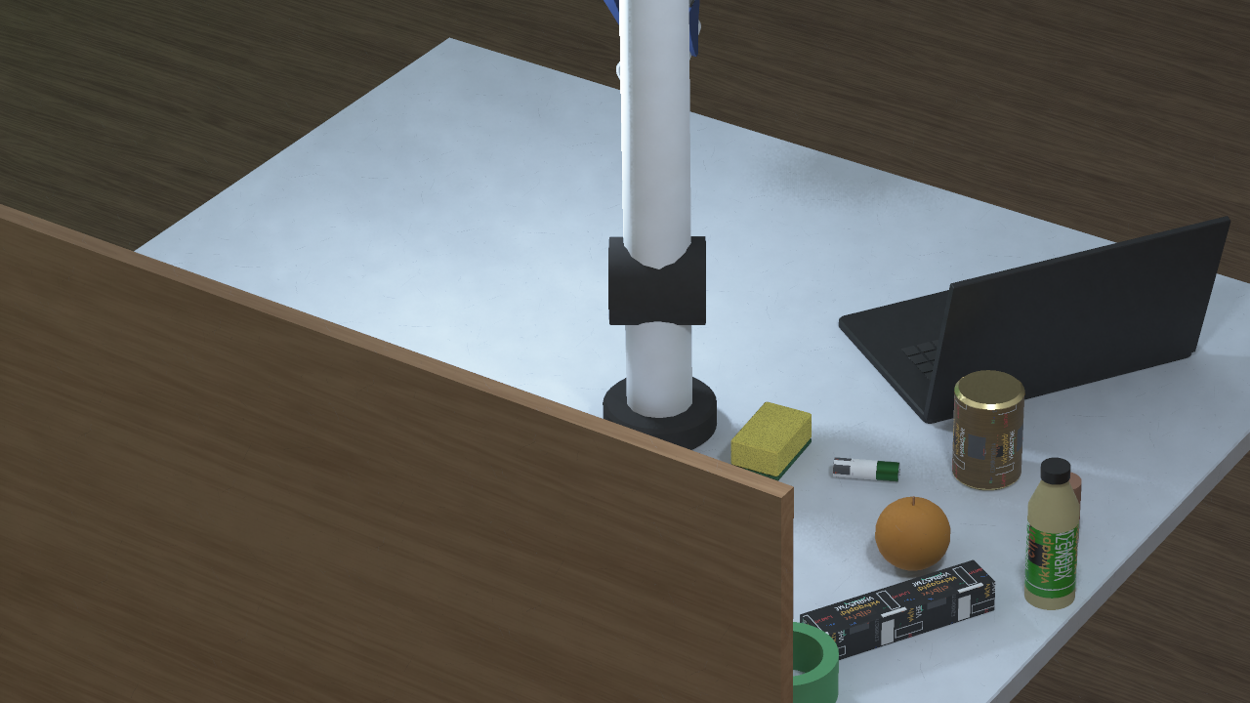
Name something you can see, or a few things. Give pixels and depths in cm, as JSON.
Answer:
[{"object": "bottle", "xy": [1052, 539], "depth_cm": 398.3}, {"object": "laptop", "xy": [1049, 319], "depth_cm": 427.2}]

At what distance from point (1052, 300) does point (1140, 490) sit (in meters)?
0.225

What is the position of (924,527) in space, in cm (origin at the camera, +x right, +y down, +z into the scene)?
(30.6, 18.0, 405.0)

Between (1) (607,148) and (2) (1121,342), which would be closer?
(2) (1121,342)

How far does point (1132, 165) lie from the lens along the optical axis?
6535 mm

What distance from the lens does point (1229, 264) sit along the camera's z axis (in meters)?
6.265

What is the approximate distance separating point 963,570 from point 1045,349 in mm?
377

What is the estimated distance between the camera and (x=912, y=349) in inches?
174.34

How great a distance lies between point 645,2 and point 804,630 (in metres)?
0.666

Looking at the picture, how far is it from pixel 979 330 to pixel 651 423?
365 mm

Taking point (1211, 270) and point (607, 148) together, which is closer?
point (1211, 270)

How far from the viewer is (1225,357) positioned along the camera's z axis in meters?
4.425

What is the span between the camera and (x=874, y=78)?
680.3cm

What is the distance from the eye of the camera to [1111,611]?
5.491 meters

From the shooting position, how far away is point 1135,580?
555.2 centimetres

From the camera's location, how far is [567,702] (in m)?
3.638

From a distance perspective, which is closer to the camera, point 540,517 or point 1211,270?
point 540,517

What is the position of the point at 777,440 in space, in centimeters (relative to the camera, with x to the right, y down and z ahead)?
(16.3, 9.5, 423.2)
